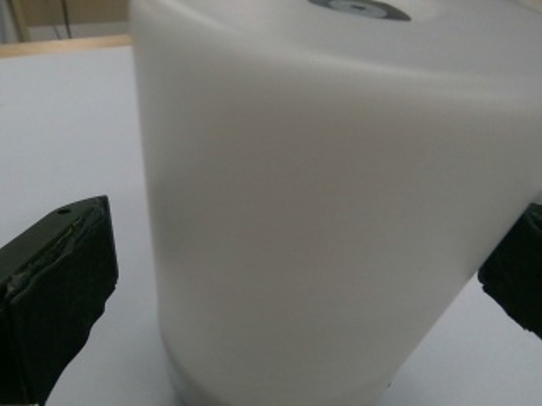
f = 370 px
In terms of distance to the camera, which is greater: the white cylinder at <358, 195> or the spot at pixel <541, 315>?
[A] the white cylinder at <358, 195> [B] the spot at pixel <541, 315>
B
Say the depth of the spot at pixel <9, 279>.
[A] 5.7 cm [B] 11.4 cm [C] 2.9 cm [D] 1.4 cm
A
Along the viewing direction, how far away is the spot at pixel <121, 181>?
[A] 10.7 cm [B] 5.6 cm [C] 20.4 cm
C
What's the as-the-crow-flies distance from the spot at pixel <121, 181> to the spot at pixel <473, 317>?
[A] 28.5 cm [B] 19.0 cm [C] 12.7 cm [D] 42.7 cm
B
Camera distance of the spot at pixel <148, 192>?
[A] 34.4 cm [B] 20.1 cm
B
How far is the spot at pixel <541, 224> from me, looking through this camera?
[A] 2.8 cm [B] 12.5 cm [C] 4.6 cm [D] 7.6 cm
D
